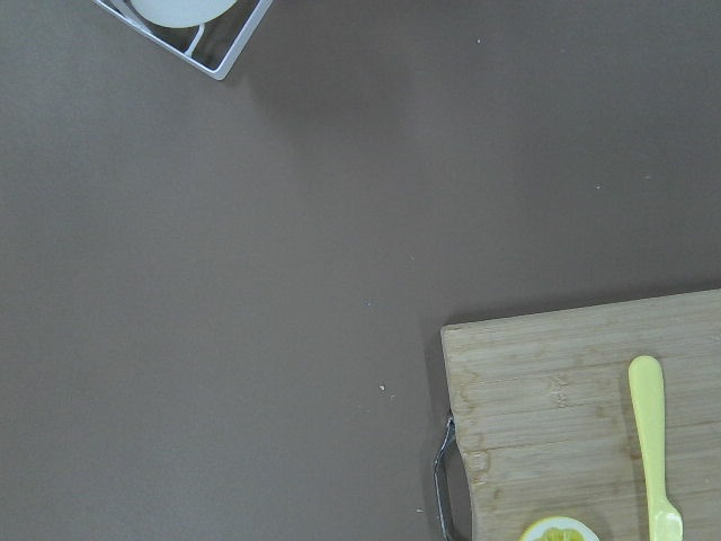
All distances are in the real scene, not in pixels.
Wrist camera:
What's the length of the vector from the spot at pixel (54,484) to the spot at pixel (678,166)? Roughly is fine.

approx. 20 inches

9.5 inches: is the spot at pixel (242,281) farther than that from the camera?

yep

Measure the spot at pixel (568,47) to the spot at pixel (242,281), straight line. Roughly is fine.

approx. 11 inches

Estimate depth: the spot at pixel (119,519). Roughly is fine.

approx. 15 inches

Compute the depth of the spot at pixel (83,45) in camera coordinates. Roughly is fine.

approx. 15 inches

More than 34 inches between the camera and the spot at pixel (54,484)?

nope

